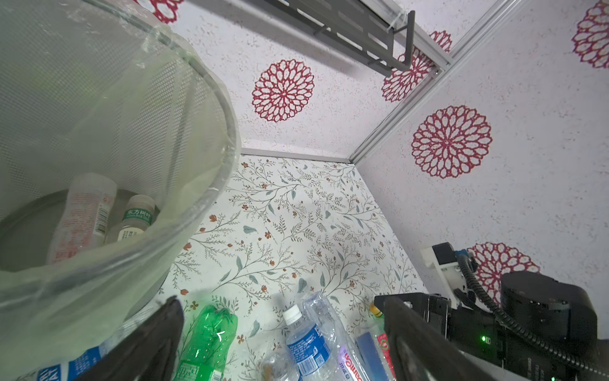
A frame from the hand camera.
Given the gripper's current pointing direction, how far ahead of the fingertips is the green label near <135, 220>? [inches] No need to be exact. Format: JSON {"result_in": 8}
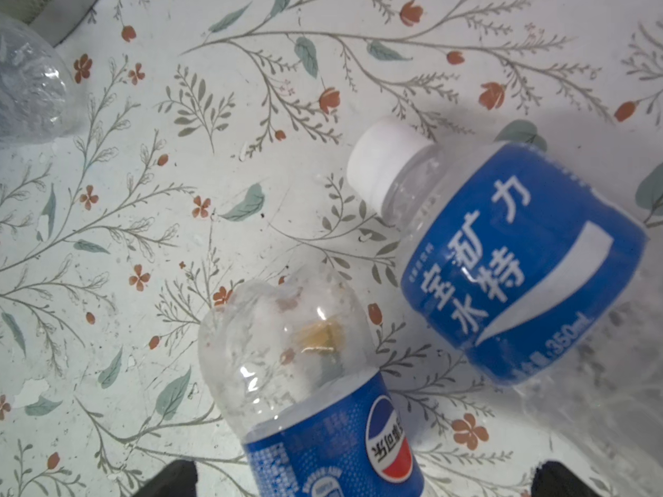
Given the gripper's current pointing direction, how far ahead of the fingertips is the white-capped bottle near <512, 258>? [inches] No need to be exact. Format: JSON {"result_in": 1}
